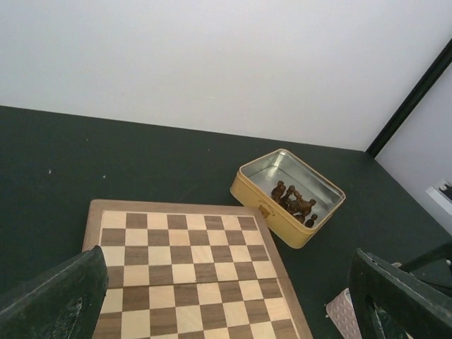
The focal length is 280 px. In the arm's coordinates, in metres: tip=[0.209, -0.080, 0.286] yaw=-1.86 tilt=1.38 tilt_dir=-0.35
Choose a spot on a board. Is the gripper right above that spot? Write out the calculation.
Board: pixel (196, 271)
Spot straight below the gripper: below the picture
Gap right in the picture ≈ 0.036 m
Gap up in the picture ≈ 0.163 m
Picture right, in the arm's axes = (cos(yaw), sin(yaw)) = (cos(-1.86), sin(-1.86)) = (-0.285, -0.958)
Picture up, in the arm's axes = (-sin(yaw), cos(yaw)) = (0.958, -0.285)
Move = gap right * picture right + gap up * picture up = 0.036 * (-0.285, -0.958) + 0.163 * (0.958, -0.285) = (0.146, -0.081) m
Goal = tip + move = (0.209, -0.080) + (0.146, -0.081) = (0.355, -0.161) m
Length of the move = sqrt(0.146^2 + (-0.081)^2) = 0.167 m
Lined up (within 0.02 m)? 0.167 >= 0.02, so no
